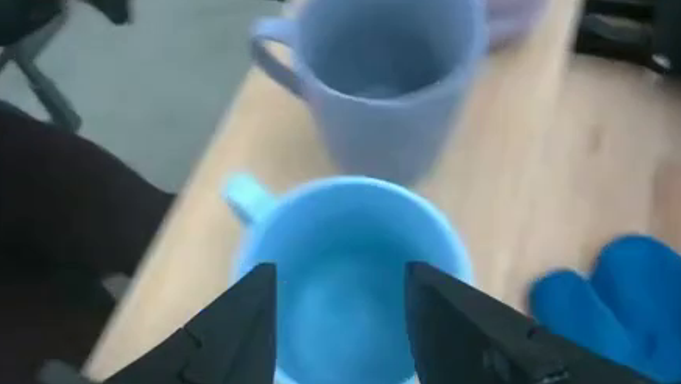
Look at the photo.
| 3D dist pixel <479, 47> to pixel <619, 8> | 14.9 inches |
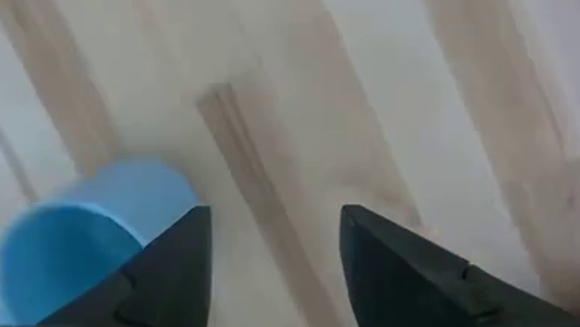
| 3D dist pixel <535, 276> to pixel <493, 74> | 4.5 inches |
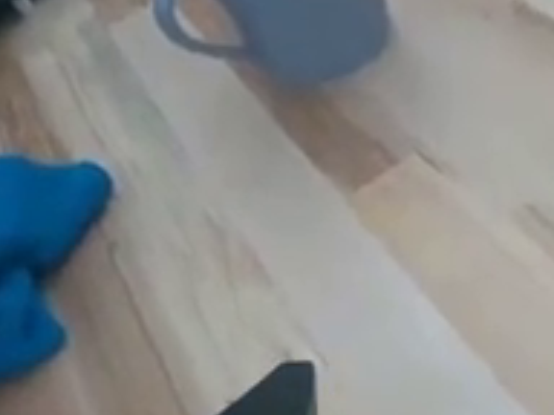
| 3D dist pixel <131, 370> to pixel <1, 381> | 2.6 inches |
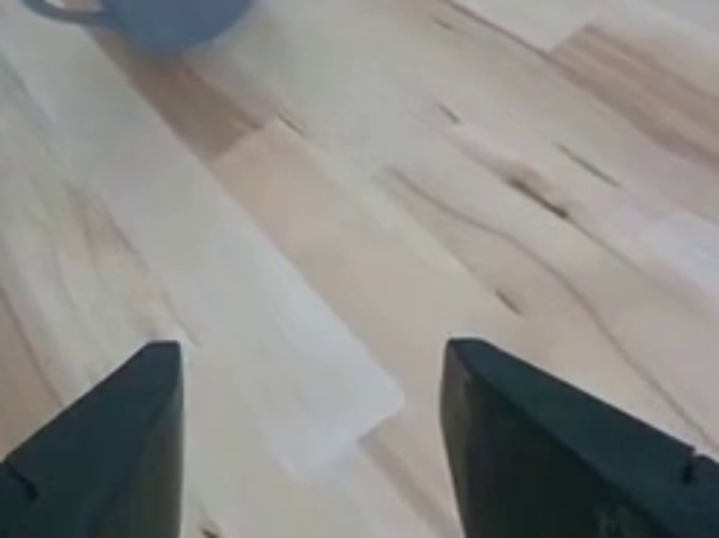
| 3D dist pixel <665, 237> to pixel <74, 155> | 10.0 inches |
